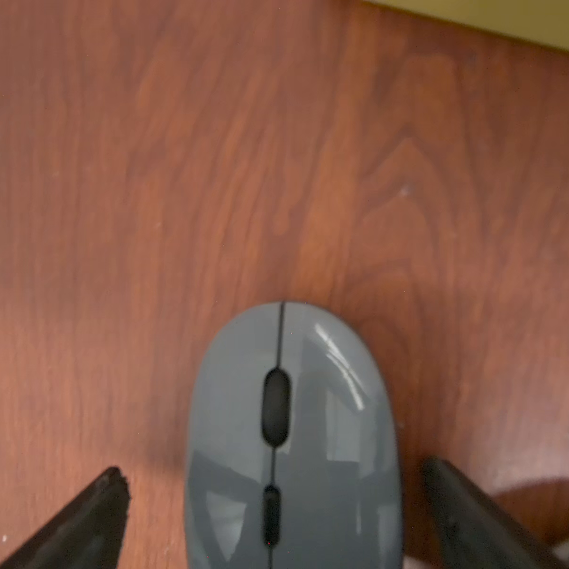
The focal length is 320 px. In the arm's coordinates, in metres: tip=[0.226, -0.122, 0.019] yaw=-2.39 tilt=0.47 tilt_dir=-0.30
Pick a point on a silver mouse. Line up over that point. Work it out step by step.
Silver mouse: at (329, 434)
Where the gripper would land: (280, 473)
Error right in the picture ≈ 0.014 m
Error up in the picture ≈ 0.015 m
Picture right, in the arm's axes = (cos(yaw), sin(yaw)) = (cos(-2.39), sin(-2.39)) = (-0.731, -0.683)
Picture up, in the arm's axes = (-sin(yaw), cos(yaw)) = (0.683, -0.731)
Move = error right * picture right + error up * picture up = 0.014 * (-0.731, -0.683) + 0.015 * (0.683, -0.731) = (0.000, -0.021) m
Target = tip + move = (0.226, -0.122) + (0.000, -0.021) = (0.226, -0.143) m
Length of the move = sqrt(0.000^2 + (-0.021)^2) = 0.021 m
Already lined up (within 0.02 m)? 0.021 >= 0.02, so no
